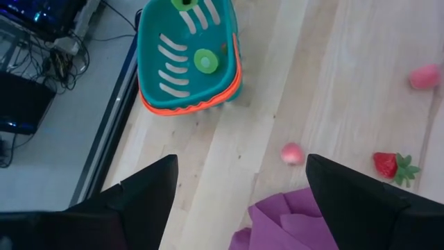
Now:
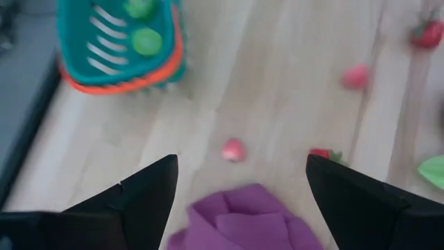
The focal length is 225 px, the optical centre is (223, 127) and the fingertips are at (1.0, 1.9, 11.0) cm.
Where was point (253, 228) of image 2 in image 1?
[316, 229]
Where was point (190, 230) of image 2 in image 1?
[254, 229]
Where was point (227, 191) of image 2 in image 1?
[287, 192]
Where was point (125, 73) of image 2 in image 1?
[191, 98]
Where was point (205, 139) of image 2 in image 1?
[264, 144]
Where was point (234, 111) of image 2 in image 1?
[292, 117]
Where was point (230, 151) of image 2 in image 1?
[289, 155]
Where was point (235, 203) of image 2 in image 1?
[296, 204]
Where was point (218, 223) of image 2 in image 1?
[282, 223]
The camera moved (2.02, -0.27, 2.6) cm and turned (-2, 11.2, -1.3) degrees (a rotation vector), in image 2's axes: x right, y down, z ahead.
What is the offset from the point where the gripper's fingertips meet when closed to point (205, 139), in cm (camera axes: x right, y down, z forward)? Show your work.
Match in image 1: (264, 144)
Lens distortion: small
Without the rotation = (264, 144) rotated by (2, -11.2, 1.3) degrees = (219, 136)
Disparity in x = 219 - 205 = 14 px
Pixels from centre = 219 - 223 = -4 px
Depth = (focal length × move right - pixels from centre × move ahead) / disparity = (225 × 2.02 - (-4) × 2.6) / 14 = (454.5 - (-10.4)) / 14 = 464.9 / 14 = 33.2 cm
Right of the camera = (x - centre x) × depth / focal length = (205 - 223) × 33.2 / 225 = -2.7 cm
Down from the camera = (y - centre y) × depth / focal length = (139 - 127) × 33.2 / 225 = 1.8 cm
From the fingertips = (right, down, depth) - fingertips = (-2.7, 1.8, 33.2) - (1.0, 1.9, 11.0) = (-3.7, -0.1, 22.2) cm
Between the fingers? no
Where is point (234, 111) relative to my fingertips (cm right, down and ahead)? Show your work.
Match in image 1: (292, 117)
Lens distortion: small
Without the rotation = (292, 117) rotated by (2, -11.2, 1.3) degrees = (246, 111)
Disparity in x = 246 - 234 = 12 px
Pixels from centre = 246 - 223 = 23 px
Depth = (focal length × move right - pixels from centre × move ahead) / disparity = (225 × 2.02 - 23 × 2.6) / 12 = (454.5 - 59.8) / 12 = 394.7 / 12 = 32.9 cm
Right of the camera = (x - centre x) × depth / focal length = (234 - 223) × 32.9 / 225 = 1.6 cm
Down from the camera = (y - centre y) × depth / focal length = (111 - 127) × 32.9 / 225 = -2.3 cm
From the fingertips = (right, down, depth) - fingertips = (1.6, -2.3, 32.9) - (1.0, 1.9, 11.0) = (0.6, -4.2, 21.9) cm
Between the fingers? no
